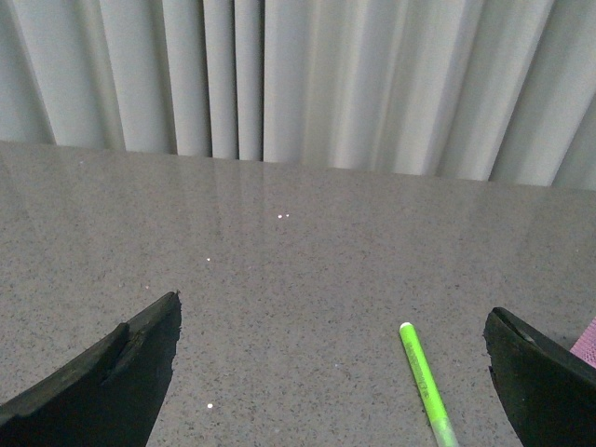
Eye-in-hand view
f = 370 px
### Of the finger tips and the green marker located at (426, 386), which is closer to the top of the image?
the finger tips

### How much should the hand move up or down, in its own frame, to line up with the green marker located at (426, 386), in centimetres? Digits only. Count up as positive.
-20.4

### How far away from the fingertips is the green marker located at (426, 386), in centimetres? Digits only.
26.0

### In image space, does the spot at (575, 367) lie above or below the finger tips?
below

